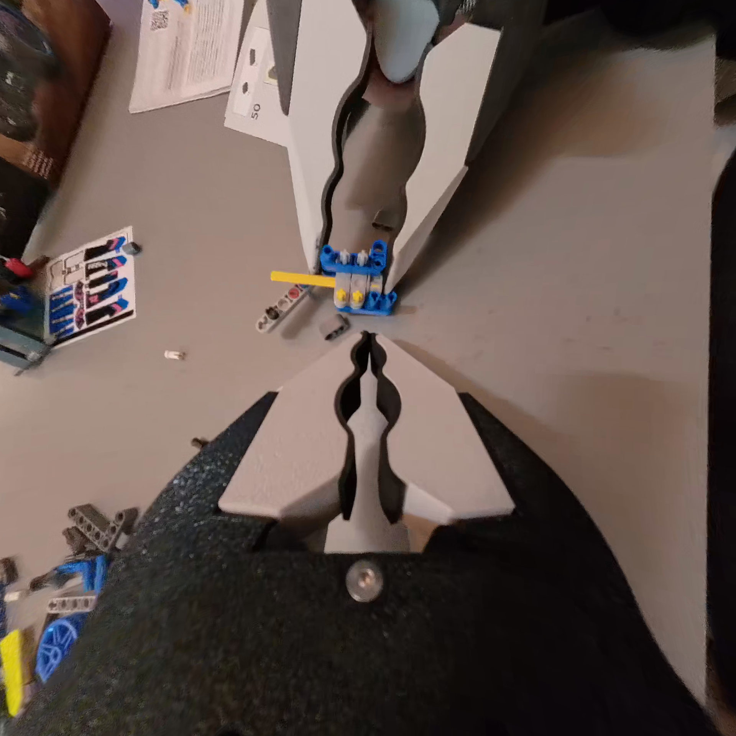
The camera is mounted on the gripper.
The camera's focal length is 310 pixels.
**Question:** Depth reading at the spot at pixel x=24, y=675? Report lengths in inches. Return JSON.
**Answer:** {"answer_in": 6.7}

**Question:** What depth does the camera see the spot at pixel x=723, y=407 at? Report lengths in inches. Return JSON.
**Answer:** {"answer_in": 5.3}

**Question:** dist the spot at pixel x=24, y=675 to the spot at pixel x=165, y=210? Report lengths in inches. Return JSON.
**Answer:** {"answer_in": 11.7}

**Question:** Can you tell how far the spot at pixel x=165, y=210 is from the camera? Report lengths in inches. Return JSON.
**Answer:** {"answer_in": 9.1}

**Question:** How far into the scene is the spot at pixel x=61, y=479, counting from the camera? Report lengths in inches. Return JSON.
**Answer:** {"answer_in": 7.9}

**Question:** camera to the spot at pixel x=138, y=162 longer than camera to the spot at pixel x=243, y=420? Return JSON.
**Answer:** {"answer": true}

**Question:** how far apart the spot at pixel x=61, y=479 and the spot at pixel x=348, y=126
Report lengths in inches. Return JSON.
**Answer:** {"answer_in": 11.8}

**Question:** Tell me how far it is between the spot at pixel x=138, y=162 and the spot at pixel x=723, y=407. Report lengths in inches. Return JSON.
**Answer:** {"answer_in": 15.9}

